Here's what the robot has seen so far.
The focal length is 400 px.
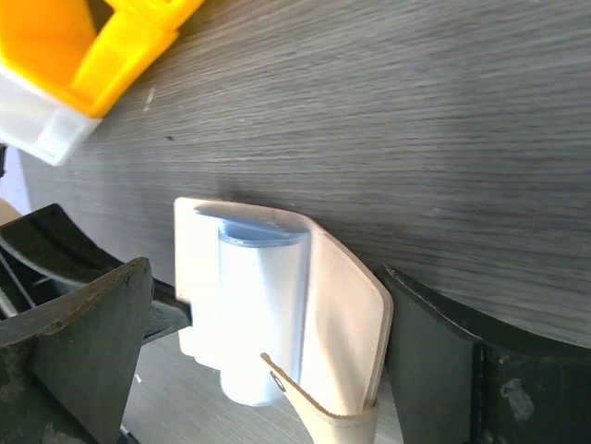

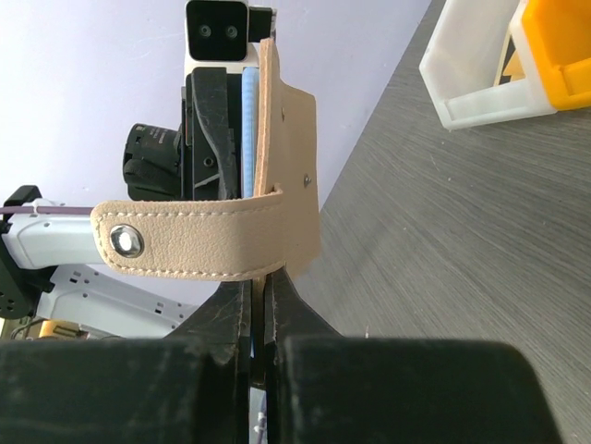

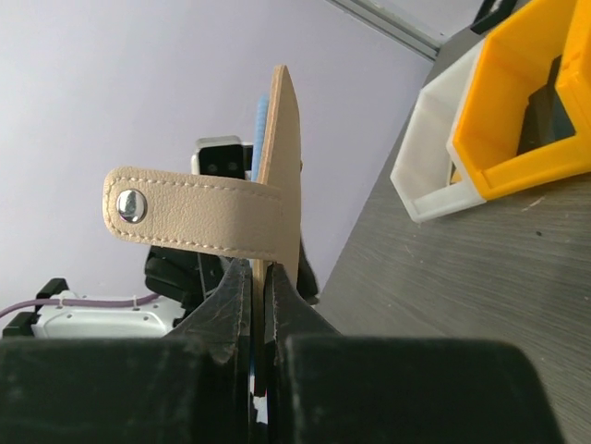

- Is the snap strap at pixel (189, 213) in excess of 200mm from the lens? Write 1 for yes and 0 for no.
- 0
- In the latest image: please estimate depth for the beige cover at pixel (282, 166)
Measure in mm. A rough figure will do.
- Approx. 132mm.
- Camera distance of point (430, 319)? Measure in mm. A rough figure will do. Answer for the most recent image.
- Approx. 443mm.
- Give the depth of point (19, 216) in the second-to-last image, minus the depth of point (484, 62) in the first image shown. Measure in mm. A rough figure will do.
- 252mm.
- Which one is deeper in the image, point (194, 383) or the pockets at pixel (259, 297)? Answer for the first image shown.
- Point (194, 383).
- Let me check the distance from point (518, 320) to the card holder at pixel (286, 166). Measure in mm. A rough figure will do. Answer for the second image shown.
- Approx. 236mm.
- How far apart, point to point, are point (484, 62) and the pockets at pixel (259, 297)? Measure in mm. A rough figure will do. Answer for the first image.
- Approx. 129mm.
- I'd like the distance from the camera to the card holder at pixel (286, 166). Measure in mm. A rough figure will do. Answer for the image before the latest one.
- Approx. 127mm.
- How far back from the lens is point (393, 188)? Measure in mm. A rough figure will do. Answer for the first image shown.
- Approx. 163mm.
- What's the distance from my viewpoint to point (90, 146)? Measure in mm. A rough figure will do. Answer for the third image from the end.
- Approx. 369mm.
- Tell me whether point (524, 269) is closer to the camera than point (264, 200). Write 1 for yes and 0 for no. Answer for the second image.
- 0
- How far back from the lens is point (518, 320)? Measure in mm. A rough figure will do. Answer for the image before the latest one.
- Approx. 283mm.
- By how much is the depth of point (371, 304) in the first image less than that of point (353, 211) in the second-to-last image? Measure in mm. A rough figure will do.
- 462mm.
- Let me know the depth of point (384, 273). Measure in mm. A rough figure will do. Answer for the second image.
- Approx. 458mm.
